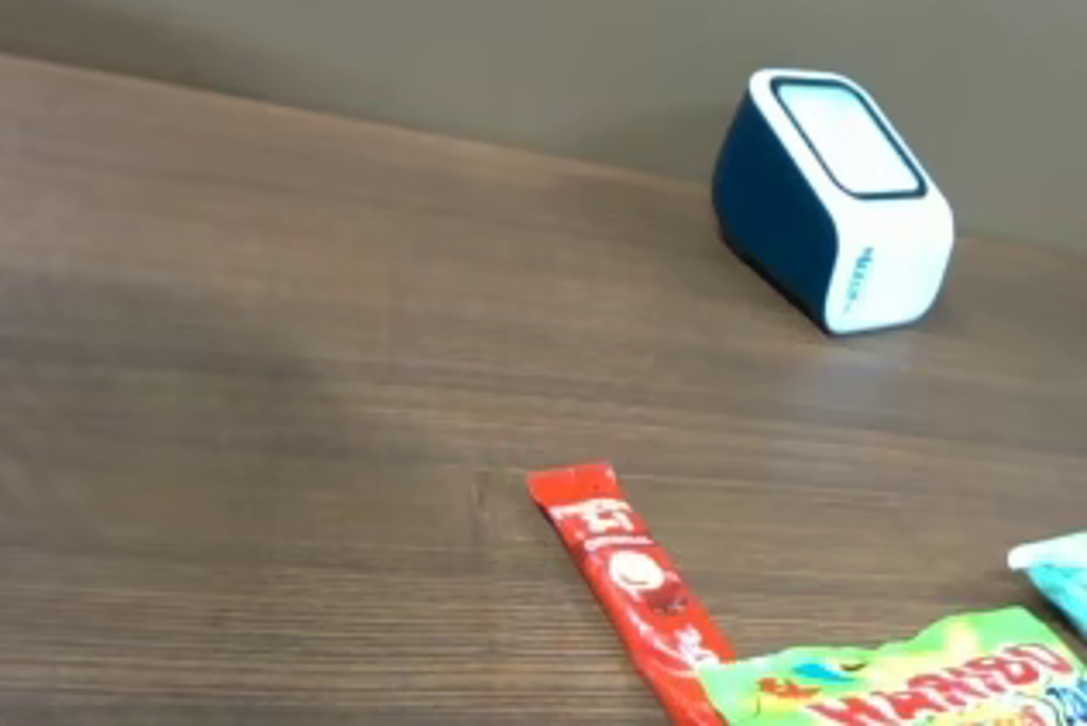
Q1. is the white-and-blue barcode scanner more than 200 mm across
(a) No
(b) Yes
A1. a

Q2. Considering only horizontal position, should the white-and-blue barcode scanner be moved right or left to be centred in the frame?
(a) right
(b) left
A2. b

